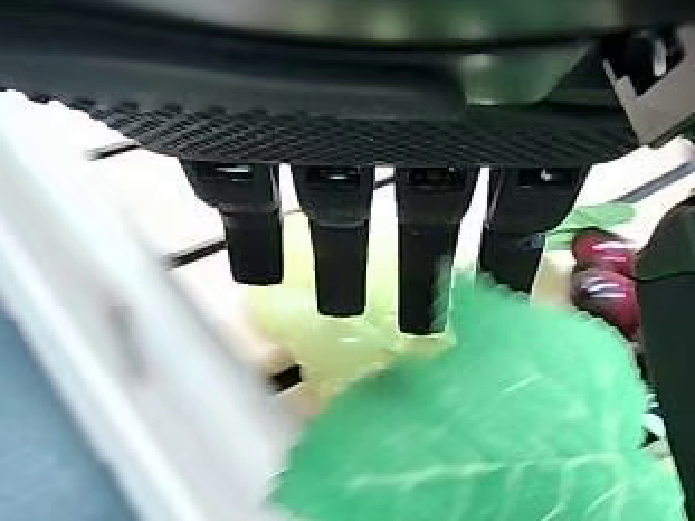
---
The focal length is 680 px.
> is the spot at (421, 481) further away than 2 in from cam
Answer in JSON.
{"answer": true}
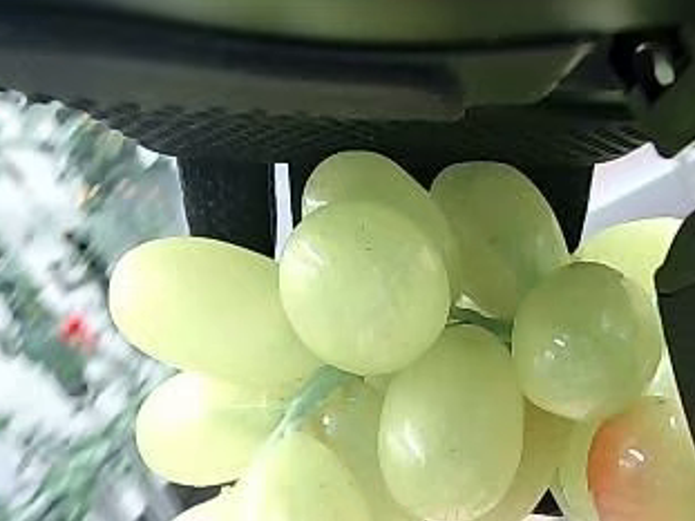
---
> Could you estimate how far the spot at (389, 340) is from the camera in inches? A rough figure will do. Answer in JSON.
{"answer_in": 3}
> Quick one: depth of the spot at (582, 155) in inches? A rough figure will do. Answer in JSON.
{"answer_in": 4}
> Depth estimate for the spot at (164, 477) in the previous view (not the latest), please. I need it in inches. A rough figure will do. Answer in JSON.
{"answer_in": 7}
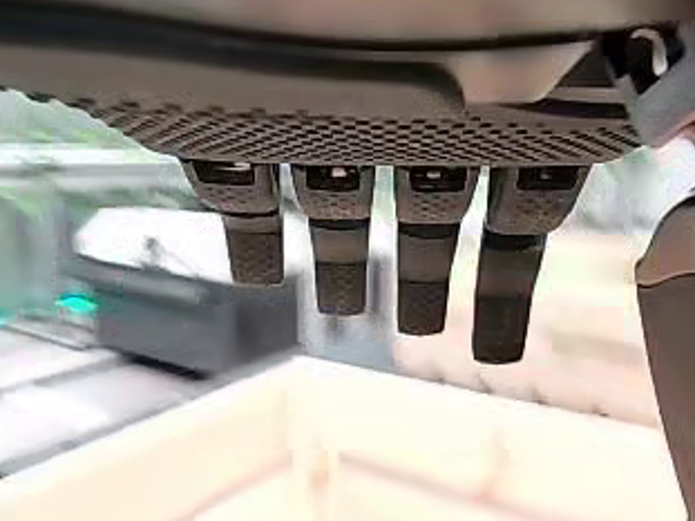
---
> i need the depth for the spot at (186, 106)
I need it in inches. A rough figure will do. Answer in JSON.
{"answer_in": 3}
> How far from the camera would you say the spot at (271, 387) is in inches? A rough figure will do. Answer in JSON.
{"answer_in": 18}
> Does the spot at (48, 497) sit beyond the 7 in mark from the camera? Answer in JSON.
{"answer": true}
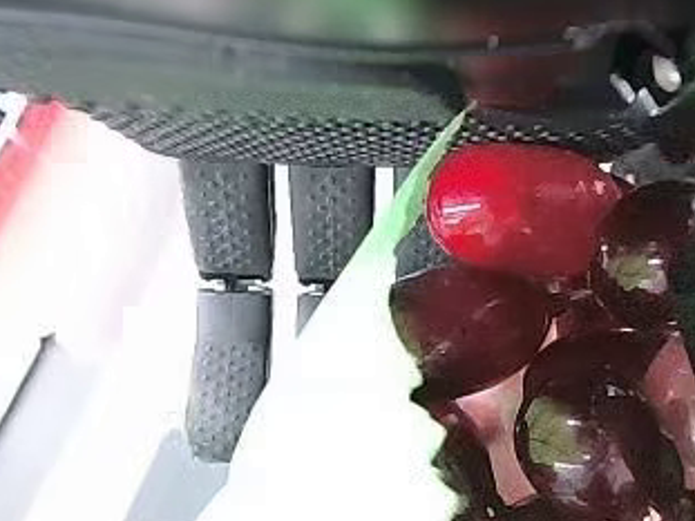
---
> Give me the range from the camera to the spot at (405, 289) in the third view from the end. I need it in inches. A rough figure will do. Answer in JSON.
{"answer_in": 3}
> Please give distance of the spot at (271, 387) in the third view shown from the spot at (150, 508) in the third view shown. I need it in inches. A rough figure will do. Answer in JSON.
{"answer_in": 4}
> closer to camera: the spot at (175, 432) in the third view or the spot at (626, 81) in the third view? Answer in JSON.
{"answer": "spot at (626, 81) in the third view"}
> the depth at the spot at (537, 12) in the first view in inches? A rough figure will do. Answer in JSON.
{"answer_in": 2}
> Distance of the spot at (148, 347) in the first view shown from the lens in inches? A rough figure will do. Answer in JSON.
{"answer_in": 6}
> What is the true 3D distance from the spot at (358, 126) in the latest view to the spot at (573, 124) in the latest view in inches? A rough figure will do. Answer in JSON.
{"answer_in": 1}
